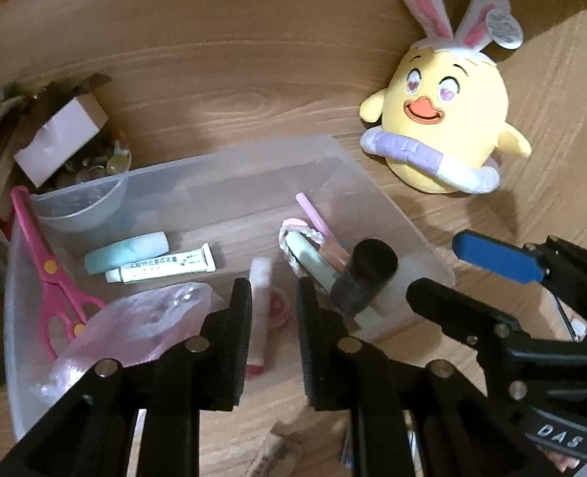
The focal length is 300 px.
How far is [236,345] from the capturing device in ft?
0.28

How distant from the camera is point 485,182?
0.26 m

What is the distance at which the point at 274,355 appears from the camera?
0.20m

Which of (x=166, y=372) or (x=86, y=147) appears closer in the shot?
(x=166, y=372)

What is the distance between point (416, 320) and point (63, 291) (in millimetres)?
265

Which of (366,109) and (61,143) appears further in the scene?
(366,109)

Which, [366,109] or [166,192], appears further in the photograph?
[366,109]

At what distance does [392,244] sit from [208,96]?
221 millimetres

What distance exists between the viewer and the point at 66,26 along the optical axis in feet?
0.48

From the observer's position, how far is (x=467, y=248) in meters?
0.16

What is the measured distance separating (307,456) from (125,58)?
0.34 m

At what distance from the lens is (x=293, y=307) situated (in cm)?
22.5

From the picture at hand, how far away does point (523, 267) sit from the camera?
0.13 metres

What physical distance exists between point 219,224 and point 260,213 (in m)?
0.04

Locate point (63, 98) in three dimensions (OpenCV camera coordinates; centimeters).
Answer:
(-17.0, -10.0, 15.7)

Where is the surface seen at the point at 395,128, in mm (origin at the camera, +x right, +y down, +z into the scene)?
(114, -119, 302)

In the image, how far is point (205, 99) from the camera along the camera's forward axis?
269mm
